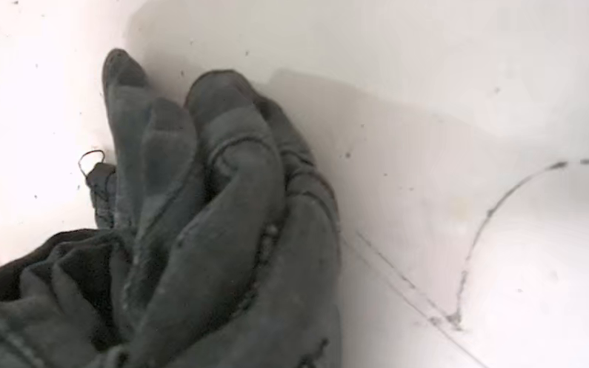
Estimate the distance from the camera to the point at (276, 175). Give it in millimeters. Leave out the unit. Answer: 135
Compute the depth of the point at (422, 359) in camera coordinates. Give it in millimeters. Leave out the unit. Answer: 164
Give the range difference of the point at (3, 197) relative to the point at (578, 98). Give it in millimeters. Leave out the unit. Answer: 178
